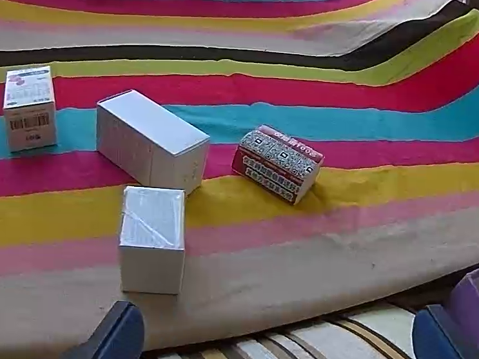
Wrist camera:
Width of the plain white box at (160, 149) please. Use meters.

approx. 0.051 meters

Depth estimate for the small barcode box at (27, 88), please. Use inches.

approx. 9.8 inches

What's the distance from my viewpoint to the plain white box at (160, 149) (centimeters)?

approx. 23.5 centimeters

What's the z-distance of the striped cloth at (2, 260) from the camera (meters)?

approx. 0.187 meters

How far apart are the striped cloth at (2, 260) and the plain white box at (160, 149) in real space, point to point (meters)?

approx. 0.118 meters

